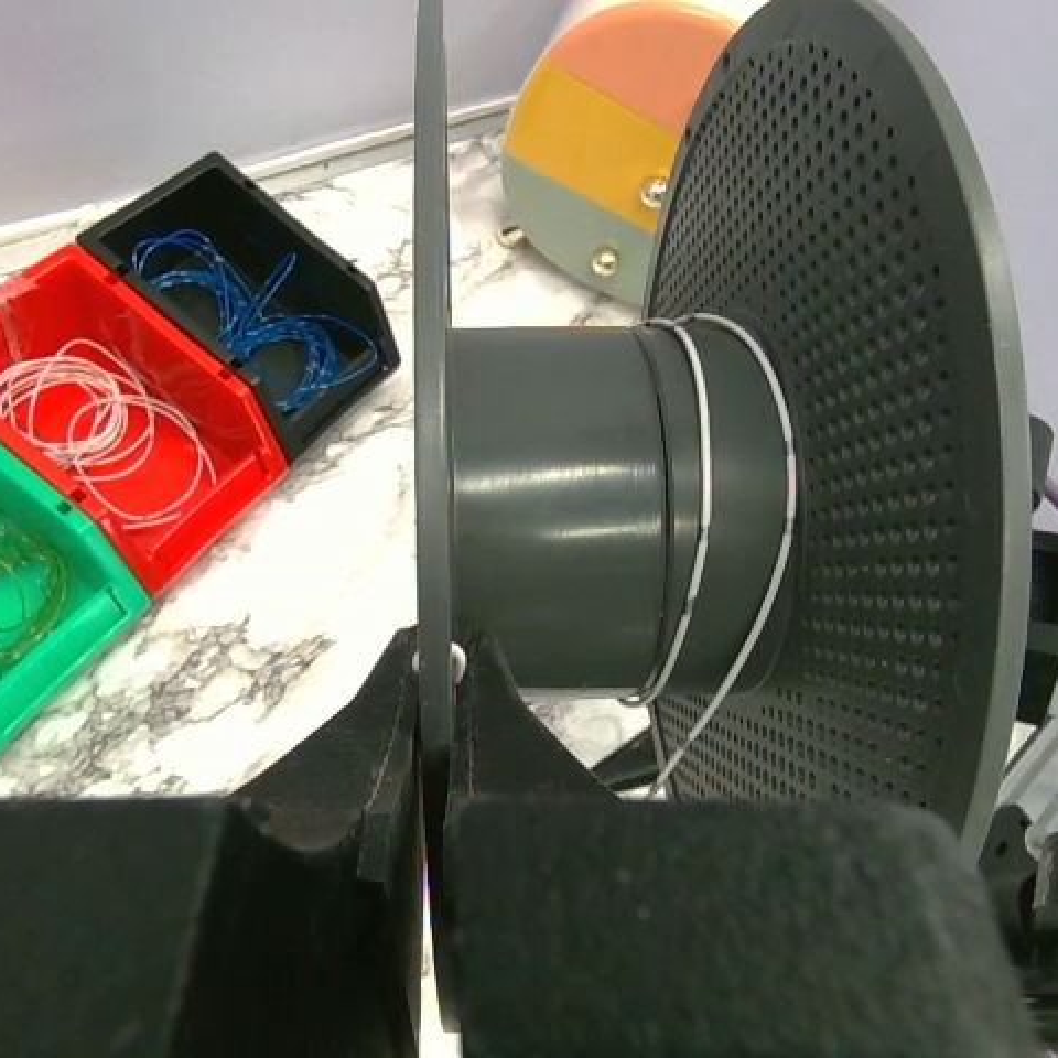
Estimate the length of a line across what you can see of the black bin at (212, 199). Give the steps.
Physical size ≈ 18.2 cm
Opposite edges: (155, 189), (357, 398)
Size in the image = √((357 - 155)² + (398 - 189)²) = 291 px
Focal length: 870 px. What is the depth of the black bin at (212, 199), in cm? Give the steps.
Distance = focal length × physical size / size in the image = 870 × 18.2 / 291 = 54.4 cm
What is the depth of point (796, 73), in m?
0.149
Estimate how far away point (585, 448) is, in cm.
15.0
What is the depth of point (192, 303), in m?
0.605
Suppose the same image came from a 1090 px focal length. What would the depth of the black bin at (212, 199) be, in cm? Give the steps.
Distance = focal length × physical size / size in the image = 1090 × 18.2 / 291 = 68.2 cm
